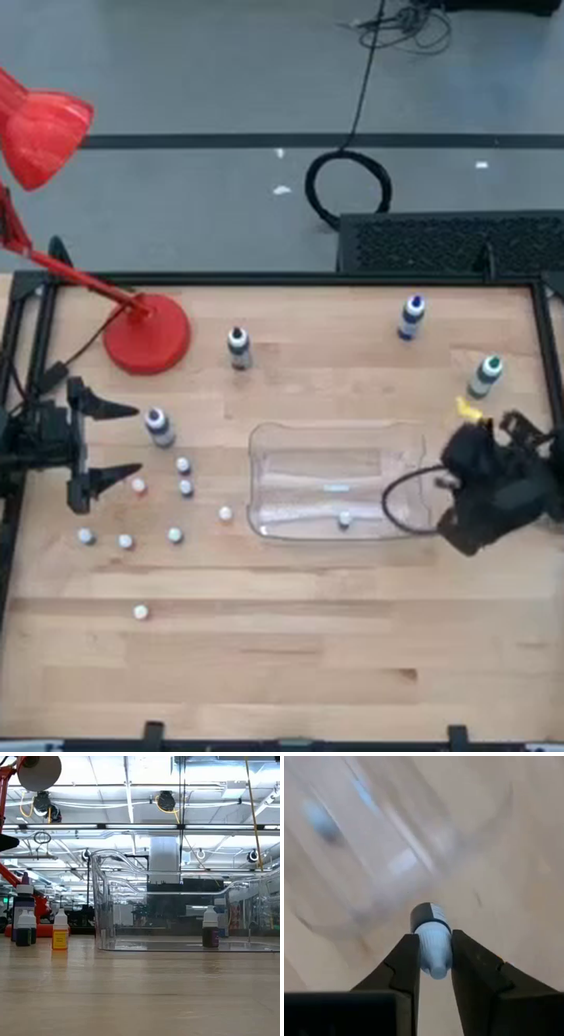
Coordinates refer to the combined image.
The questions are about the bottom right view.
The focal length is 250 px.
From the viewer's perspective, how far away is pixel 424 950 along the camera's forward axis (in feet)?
0.317

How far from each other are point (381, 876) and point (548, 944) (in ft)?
0.656

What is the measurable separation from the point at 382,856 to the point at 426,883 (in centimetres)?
5.8

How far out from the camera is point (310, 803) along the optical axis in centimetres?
27.7

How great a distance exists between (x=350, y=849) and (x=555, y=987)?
0.891 feet

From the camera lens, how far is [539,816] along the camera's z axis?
0.979ft

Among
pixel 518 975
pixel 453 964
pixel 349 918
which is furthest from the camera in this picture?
pixel 349 918

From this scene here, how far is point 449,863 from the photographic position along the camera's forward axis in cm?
28.4

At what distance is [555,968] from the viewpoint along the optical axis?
28.0cm

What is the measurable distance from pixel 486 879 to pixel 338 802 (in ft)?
0.623

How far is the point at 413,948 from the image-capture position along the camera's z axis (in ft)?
0.276

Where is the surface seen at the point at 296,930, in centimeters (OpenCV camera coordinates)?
(-13.8, 3.7, 26.2)

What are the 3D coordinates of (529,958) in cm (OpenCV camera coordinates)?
(11.5, 6.9, 27.9)

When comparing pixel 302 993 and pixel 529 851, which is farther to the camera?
pixel 529 851

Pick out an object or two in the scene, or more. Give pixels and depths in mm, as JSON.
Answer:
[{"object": "small food coloring bottle", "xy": [433, 939], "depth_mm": 99}]

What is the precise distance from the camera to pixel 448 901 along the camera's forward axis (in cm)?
27.9

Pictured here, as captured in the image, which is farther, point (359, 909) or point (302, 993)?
point (359, 909)

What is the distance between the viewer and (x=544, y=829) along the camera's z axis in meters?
0.297
